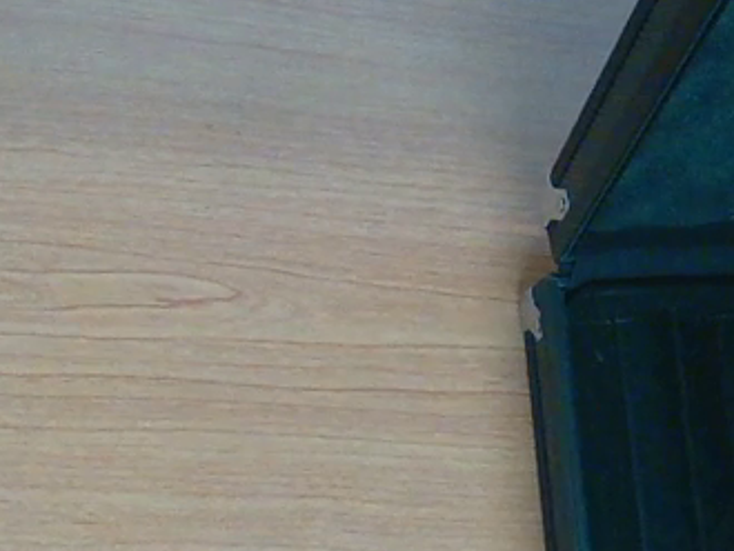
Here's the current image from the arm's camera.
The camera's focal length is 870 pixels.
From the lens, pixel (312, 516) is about 32.2 centimeters away.
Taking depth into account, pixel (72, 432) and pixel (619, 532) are 20.9 centimeters apart.
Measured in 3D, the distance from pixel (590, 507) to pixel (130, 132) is 23.1 centimeters.
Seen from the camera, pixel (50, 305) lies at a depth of 32.5 centimeters.
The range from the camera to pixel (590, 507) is 32.7 centimeters.
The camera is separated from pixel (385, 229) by 35.9 centimeters.
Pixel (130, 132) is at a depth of 34.9 centimeters.
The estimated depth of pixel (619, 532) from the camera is 32.9 centimeters.
